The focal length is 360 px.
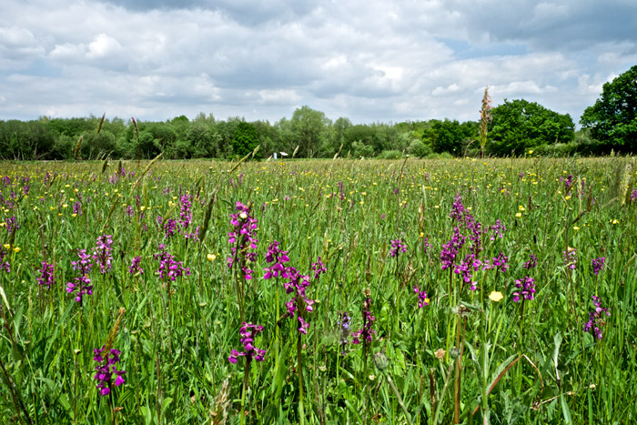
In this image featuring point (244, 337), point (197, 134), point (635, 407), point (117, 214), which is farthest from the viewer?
point (197, 134)

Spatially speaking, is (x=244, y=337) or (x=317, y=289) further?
(x=317, y=289)

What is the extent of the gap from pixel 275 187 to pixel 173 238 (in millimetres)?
2358

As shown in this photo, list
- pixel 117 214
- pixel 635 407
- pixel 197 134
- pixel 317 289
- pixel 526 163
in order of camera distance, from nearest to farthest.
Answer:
pixel 635 407, pixel 317 289, pixel 117 214, pixel 526 163, pixel 197 134

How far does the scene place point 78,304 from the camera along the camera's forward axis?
6.41 feet

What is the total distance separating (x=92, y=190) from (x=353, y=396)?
5952 millimetres

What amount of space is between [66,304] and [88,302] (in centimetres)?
56

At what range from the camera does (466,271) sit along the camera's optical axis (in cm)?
197

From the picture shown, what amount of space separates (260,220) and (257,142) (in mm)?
74560

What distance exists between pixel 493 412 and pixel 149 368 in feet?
4.57

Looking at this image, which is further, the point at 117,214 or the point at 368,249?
the point at 117,214

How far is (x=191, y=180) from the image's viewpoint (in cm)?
675

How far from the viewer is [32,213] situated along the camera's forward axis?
419 centimetres

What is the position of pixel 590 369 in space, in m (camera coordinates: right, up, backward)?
(1.19, -0.69, -1.57)

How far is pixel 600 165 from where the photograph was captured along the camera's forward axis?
332 inches

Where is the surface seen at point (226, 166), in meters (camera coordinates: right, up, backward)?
(-2.13, 1.05, -8.23)

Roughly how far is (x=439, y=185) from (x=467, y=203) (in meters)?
2.00

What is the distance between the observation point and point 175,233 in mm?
3117

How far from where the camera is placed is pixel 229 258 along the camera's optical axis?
2039 millimetres

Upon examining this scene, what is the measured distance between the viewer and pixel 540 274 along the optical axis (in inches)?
89.3

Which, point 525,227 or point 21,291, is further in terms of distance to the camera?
point 525,227

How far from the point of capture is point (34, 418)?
131cm

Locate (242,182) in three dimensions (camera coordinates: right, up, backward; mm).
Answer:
(-1362, 538, -6402)
